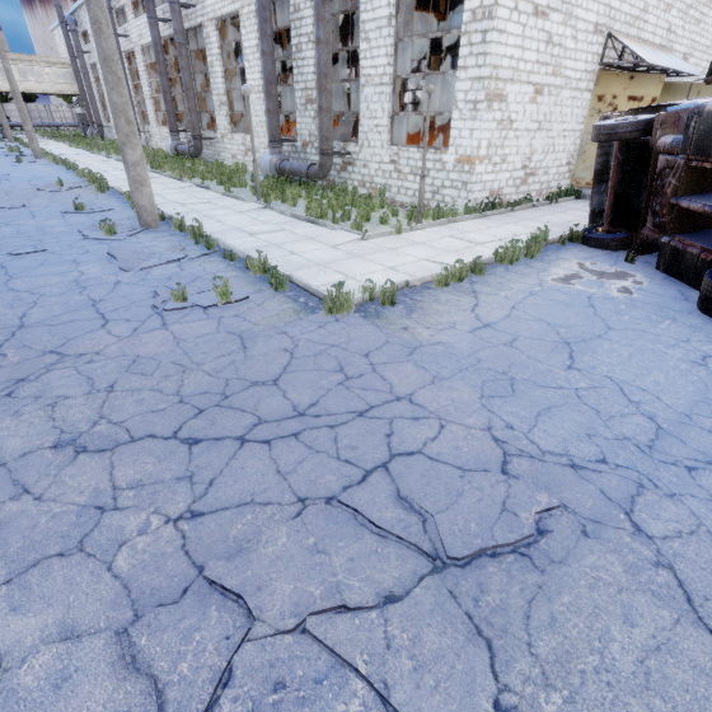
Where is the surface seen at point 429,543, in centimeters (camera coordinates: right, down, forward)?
(52, 132, 282)

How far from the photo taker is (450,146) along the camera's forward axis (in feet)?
42.5

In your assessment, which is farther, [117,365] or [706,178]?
[706,178]

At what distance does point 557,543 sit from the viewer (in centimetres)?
283

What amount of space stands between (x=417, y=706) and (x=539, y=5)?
1585 centimetres

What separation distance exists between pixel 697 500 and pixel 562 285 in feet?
16.9

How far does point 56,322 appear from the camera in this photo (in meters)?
5.98

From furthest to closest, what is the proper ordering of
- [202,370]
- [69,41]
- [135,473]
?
[69,41] → [202,370] → [135,473]

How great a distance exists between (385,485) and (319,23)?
1648 centimetres

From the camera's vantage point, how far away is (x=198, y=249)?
9.26 meters

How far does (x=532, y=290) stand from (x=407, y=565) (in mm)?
5982

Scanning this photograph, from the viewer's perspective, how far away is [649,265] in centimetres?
873

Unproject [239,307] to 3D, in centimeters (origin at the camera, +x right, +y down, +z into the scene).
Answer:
(-184, -77, 652)

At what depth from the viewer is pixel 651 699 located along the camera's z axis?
2.02 m

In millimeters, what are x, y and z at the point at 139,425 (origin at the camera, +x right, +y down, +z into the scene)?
(-2098, 678, 3993)

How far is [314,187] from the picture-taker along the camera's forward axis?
16026mm

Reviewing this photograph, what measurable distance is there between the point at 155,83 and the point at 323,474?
39725 millimetres

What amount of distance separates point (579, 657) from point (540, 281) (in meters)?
6.73

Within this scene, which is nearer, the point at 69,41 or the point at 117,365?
the point at 117,365

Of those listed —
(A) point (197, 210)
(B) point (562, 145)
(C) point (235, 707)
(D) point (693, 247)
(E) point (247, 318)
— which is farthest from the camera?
(B) point (562, 145)

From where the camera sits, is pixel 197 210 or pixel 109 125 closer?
pixel 197 210

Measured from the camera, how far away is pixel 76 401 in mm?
4332

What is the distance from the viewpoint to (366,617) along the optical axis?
2.36m
